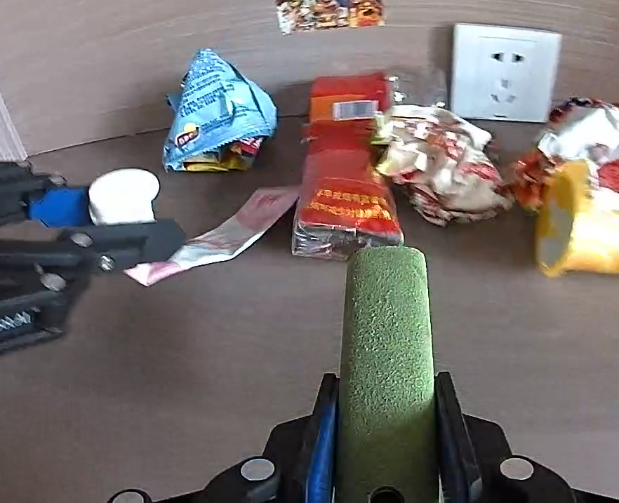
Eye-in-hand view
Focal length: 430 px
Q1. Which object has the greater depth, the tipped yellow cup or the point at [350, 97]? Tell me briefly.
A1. the point at [350, 97]

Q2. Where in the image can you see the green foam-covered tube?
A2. [387, 358]

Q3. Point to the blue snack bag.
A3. [217, 112]

